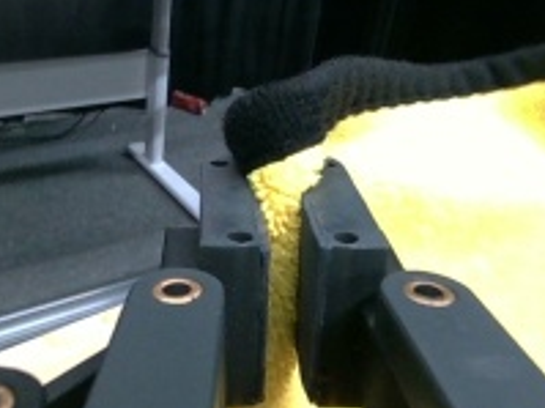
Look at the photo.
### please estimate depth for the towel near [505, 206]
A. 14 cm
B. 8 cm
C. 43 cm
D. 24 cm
A

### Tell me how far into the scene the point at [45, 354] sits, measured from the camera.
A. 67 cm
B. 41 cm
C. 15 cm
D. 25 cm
B

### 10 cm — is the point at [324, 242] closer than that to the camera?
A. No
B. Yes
B

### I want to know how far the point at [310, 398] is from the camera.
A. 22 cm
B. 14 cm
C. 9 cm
C

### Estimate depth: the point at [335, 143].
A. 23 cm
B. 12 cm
B

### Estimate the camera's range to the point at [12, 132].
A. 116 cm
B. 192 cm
B

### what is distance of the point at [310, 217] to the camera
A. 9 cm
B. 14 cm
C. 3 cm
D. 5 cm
A

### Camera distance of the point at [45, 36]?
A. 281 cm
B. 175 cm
B

